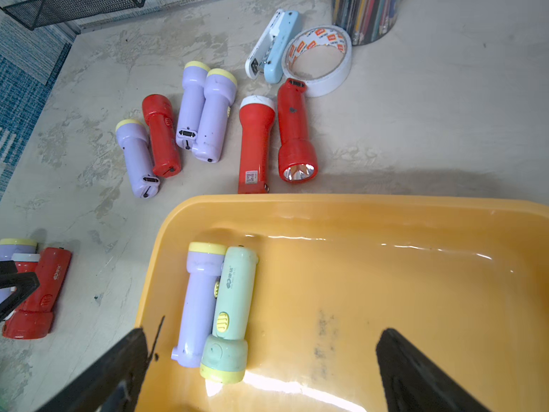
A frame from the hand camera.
**How close are the fingertips to the lilac flashlight @ 204,255, distance-wise? Measure in m.**
0.181

**How close are the fingertips to the red flashlight @ 296,151, distance-wise? Measure in m.**
0.211

**How close are the fingertips to the pale green flashlight @ 226,348, distance-wise? Measure in m.**
0.162

**How close are the fingertips to the tape roll @ 327,34, distance-wise? Measure in m.**
0.373

